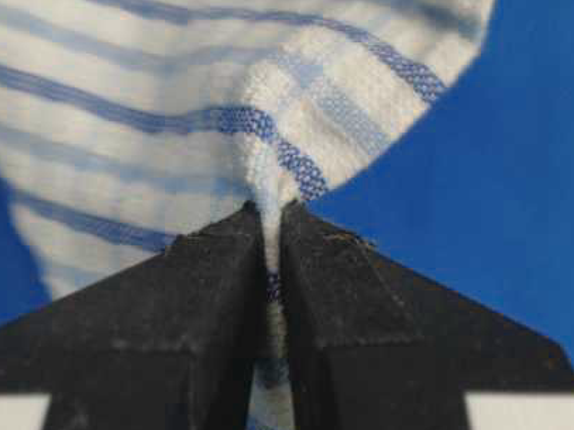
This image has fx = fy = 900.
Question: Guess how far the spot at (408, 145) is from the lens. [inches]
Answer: 9.1 inches

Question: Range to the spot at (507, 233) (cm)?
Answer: 23.5 centimeters

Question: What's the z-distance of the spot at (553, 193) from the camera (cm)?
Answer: 23.4 centimeters

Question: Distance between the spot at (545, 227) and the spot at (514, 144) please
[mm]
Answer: 23 millimeters

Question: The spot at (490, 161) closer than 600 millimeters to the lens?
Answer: Yep

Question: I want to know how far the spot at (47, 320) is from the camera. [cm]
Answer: 10.0 centimeters

